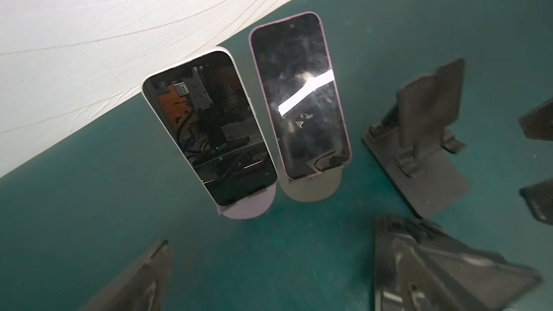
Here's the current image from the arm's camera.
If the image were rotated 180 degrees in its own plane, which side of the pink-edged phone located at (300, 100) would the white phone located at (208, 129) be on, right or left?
right
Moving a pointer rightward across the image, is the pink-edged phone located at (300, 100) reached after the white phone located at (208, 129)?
yes
